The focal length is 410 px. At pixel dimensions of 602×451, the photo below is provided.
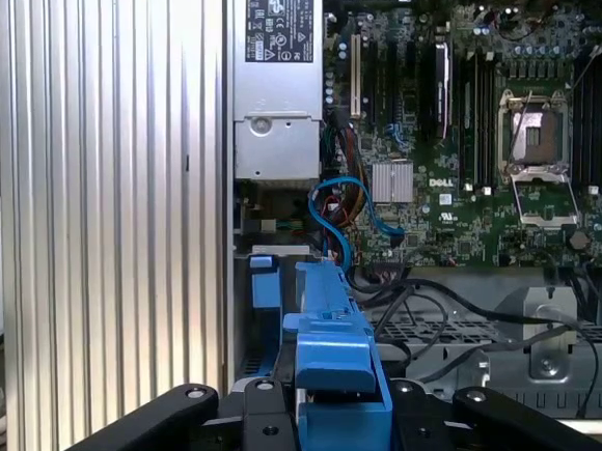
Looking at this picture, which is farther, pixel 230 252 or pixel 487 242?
pixel 487 242

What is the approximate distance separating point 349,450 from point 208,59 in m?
0.45

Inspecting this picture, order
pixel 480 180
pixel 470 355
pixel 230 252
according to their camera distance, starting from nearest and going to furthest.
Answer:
pixel 230 252 → pixel 470 355 → pixel 480 180

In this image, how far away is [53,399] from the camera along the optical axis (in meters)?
0.46

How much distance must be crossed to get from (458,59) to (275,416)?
45.0 cm

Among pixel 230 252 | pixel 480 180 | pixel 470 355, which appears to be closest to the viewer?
pixel 230 252

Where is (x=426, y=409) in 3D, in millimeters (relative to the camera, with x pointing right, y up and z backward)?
(30, -45, -100)

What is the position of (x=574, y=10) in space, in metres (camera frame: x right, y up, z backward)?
(0.298, 0.234, -0.457)

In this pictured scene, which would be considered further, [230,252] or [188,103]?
[188,103]

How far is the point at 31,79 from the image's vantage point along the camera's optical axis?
45.8 centimetres

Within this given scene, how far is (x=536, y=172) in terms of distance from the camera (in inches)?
17.74

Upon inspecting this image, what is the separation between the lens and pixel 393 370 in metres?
0.37

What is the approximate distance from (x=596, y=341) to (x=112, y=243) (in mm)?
508

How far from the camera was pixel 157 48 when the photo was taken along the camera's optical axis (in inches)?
18.15

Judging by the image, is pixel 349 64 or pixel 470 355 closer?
pixel 470 355

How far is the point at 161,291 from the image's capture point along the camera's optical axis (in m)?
0.46

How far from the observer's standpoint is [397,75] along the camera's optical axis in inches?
17.69

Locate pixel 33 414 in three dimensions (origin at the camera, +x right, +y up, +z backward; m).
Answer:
(-0.310, -0.219, -0.458)

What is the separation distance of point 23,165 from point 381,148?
1.328 feet

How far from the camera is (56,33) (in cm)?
45.8

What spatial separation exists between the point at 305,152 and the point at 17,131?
36.7 centimetres

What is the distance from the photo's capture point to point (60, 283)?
18.05 inches

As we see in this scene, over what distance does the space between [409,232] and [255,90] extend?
24.0 centimetres
